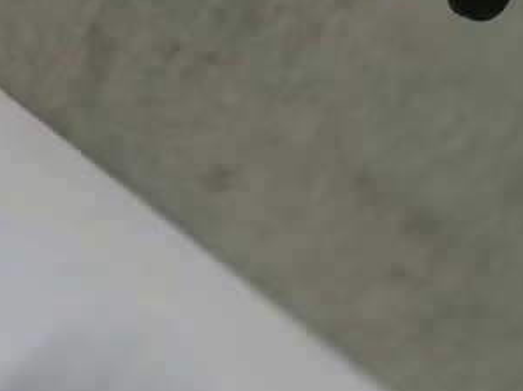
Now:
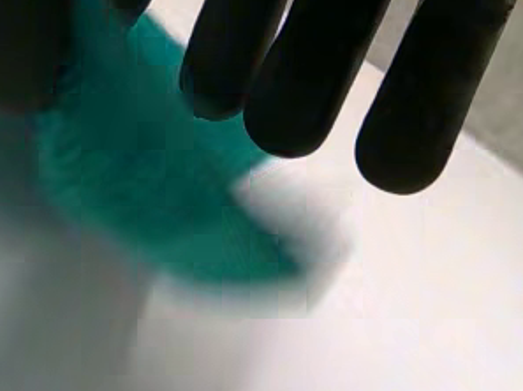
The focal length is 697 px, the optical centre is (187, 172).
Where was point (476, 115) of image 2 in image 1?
[392, 374]
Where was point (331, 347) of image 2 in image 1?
out of view
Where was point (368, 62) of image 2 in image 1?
[292, 320]
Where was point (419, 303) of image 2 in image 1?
out of view
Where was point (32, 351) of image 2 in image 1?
out of view
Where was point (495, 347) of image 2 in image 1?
out of view
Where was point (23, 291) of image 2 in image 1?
out of view
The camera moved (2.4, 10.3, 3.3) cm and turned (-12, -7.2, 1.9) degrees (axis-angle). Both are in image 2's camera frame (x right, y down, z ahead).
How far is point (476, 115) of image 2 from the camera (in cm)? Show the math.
Match in image 1: (392, 374)
Lens distortion: small
With the camera's turn undone = (392, 374) rotated by (12, 7.2, -1.9) degrees = (486, 220)
Parallax in y = 220 - 115 = 105 px
Pixels from centre = 220 - 172 = 48 px
Depth = (focal length * move down - pixels from centre * move ahead) / parallax = (697 * 10.3 - 48 * 3.3) / 105 = (7179.1 - 158.4) / 105 = 7020.7 / 105 = 66.9 cm
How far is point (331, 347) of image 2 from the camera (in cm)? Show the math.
Match in image 1: out of view, so can't triangulate
Depth by eye ~ 33.9 cm
